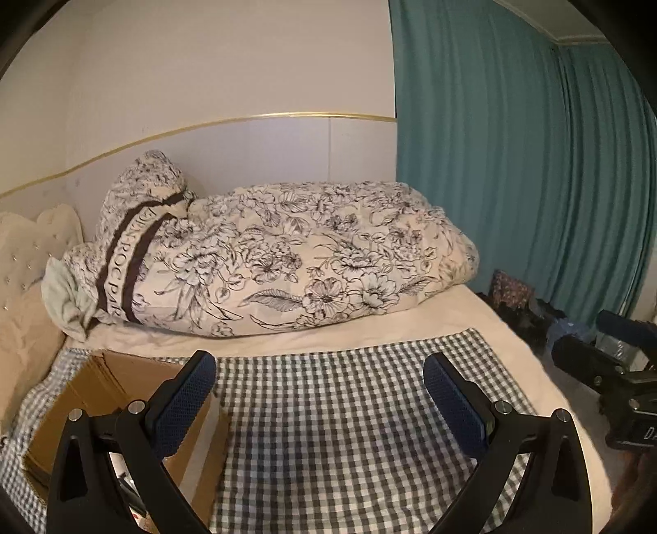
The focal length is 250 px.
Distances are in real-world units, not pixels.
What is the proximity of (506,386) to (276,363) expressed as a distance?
45.5 cm

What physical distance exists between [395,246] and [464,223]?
1010 millimetres

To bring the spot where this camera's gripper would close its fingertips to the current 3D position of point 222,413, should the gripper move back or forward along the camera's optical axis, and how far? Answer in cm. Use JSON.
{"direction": "forward", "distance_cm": 17.0}

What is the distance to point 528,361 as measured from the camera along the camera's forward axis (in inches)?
15.57

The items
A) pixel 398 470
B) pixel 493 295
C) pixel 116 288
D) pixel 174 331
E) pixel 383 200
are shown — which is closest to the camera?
pixel 398 470

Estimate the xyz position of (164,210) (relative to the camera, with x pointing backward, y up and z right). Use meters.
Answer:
(-0.619, 0.208, -0.449)

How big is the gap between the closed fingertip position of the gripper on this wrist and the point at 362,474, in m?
0.282

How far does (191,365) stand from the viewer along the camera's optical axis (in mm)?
91

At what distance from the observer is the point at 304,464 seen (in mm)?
293

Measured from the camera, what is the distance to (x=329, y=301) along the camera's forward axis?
0.550 m

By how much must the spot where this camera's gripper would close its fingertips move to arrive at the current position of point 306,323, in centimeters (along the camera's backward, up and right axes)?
(-41.9, -5.7, -2.5)

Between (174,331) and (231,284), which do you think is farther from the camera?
(174,331)

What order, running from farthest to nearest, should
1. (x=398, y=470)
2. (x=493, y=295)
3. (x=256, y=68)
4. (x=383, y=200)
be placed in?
1. (x=493, y=295)
2. (x=256, y=68)
3. (x=383, y=200)
4. (x=398, y=470)

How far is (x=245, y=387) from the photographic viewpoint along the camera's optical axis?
0.424 metres

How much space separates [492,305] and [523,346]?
1346 mm

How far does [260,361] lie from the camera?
0.475 m

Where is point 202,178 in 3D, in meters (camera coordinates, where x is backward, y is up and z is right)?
(-1.093, 0.515, -0.577)

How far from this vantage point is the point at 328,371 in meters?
0.459

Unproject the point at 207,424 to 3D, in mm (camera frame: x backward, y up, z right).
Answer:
(-245, -170, -132)

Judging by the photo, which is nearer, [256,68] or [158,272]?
[158,272]

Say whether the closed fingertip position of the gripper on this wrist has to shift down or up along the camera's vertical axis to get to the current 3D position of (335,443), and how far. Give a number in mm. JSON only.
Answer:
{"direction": "down", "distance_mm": 209}

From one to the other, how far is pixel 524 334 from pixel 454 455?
4.951ft

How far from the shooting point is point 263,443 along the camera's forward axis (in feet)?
1.063

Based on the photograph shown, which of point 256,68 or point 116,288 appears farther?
point 256,68

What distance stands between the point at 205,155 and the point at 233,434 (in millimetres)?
1191

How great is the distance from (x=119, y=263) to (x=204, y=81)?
1032mm

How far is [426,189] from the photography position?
1228 millimetres
